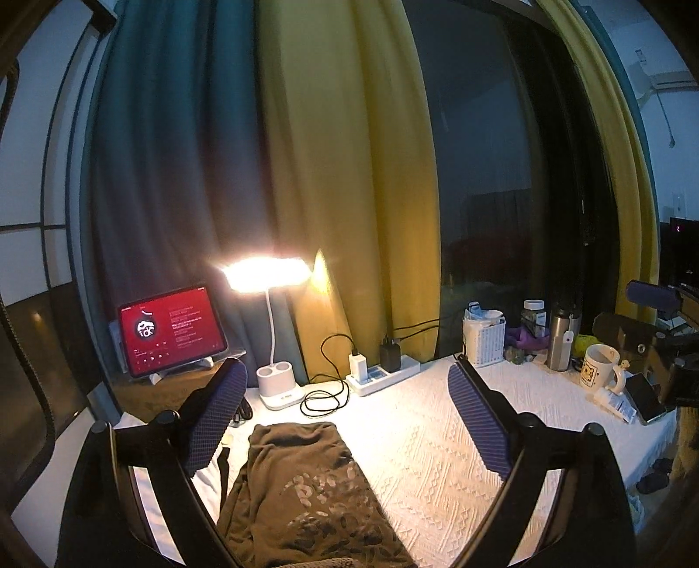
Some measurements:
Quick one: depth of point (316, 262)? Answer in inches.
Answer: Roughly 22 in from the viewpoint.
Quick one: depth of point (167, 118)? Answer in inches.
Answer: Roughly 16 in from the viewpoint.
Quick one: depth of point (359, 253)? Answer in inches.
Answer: Roughly 23 in from the viewpoint.
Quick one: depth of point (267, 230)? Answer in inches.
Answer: Roughly 21 in from the viewpoint.
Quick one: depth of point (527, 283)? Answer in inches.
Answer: Roughly 34 in from the viewpoint.
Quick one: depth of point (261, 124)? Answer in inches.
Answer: Roughly 18 in from the viewpoint.
